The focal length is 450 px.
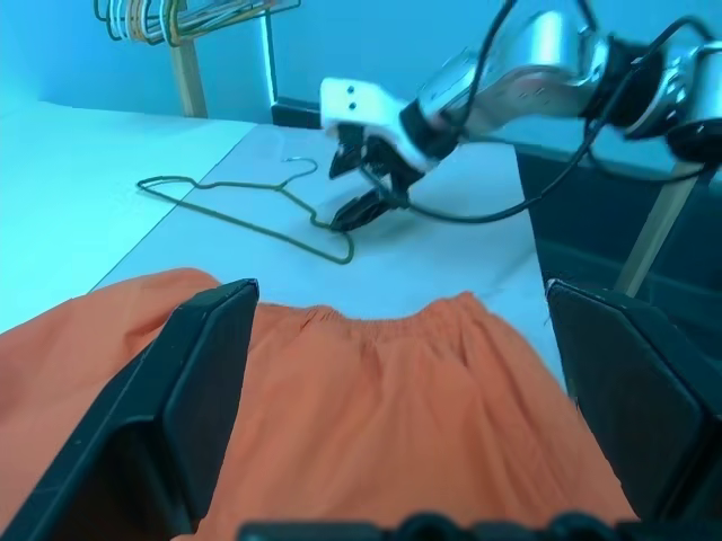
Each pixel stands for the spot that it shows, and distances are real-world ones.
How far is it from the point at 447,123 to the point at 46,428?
1.163 feet

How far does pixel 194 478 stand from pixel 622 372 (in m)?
0.074

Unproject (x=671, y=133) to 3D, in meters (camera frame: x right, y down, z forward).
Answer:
(0.238, -0.106, 0.334)

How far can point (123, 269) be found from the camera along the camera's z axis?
416 mm

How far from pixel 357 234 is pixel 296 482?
0.268 meters

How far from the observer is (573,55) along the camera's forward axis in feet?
1.033

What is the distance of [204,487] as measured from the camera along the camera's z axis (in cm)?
7.3

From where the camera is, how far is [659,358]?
0.222ft

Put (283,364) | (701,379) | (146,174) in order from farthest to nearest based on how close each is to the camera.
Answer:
(146,174) → (283,364) → (701,379)

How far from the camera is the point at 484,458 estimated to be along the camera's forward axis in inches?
9.74

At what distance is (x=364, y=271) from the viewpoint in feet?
1.346

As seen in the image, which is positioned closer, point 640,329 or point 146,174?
point 640,329

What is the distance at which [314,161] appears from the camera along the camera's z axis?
0.595m

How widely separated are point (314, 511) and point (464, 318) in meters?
0.164

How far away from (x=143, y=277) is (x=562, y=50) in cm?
35.5

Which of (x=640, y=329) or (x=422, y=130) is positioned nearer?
(x=640, y=329)

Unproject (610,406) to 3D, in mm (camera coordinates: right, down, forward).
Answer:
(46, 24, 80)

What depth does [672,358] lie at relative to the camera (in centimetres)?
6.6

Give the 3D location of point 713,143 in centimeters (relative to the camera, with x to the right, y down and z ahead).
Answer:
(25.8, -9.4, 31.8)

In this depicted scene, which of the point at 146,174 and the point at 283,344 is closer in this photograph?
the point at 283,344

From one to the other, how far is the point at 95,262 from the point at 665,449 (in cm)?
47.0

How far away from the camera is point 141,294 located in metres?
0.330

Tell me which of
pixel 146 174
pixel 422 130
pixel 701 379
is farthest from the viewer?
pixel 146 174
